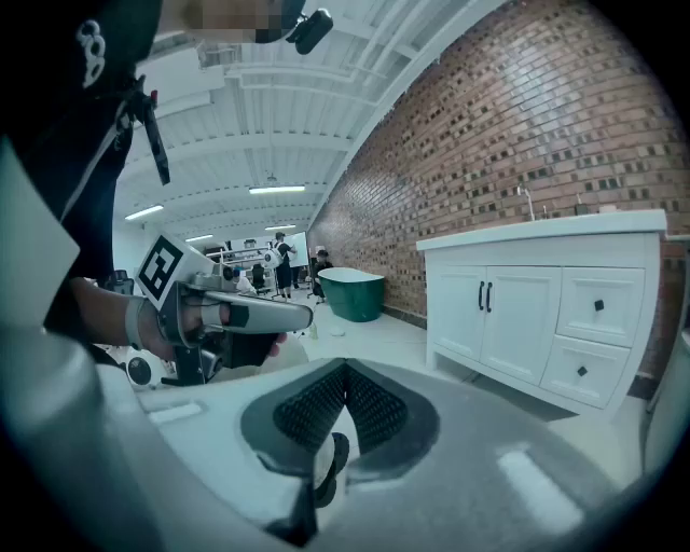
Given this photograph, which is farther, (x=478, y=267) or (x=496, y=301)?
(x=478, y=267)

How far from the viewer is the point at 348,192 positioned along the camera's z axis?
8.755 feet

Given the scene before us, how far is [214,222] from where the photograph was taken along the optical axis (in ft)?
14.630

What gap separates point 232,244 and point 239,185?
8.991ft

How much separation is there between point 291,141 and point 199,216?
4.115 m

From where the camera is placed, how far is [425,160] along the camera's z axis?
119.1 centimetres

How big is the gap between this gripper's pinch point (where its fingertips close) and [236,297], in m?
0.108

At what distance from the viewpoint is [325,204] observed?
13.074 feet

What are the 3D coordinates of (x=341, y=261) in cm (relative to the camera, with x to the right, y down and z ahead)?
(-10.6, -30.8, 348.8)

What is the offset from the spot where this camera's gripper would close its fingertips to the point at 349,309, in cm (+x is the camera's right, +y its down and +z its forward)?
(5.4, 38.2, 194.4)

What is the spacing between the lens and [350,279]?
2.263 m

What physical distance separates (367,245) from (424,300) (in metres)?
1.209

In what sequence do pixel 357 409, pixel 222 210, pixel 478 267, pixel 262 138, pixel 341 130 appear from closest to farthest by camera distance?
pixel 357 409 → pixel 478 267 → pixel 262 138 → pixel 341 130 → pixel 222 210

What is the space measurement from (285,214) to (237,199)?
163.1cm

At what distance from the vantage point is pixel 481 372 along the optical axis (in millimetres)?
577

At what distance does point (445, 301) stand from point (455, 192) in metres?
0.858

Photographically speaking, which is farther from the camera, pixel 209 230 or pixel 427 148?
pixel 209 230

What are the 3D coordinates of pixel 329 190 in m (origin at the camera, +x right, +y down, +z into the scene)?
(-0.392, -1.999, 3.556)

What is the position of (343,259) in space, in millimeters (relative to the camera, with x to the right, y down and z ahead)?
(-57, -341, 3359)

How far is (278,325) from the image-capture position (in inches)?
5.78

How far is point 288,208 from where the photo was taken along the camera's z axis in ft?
16.201

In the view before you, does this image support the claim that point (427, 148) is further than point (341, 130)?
No

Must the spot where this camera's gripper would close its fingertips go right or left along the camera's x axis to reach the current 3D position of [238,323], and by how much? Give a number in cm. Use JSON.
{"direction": "left", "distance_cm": 9.4}

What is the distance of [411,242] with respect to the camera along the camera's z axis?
1.556m

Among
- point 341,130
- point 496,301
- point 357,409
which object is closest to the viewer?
point 357,409

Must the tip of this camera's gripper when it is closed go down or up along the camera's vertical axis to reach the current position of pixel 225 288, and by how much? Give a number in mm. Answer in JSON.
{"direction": "up", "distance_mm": 37}

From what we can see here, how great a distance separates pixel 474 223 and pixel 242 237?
641.1 cm
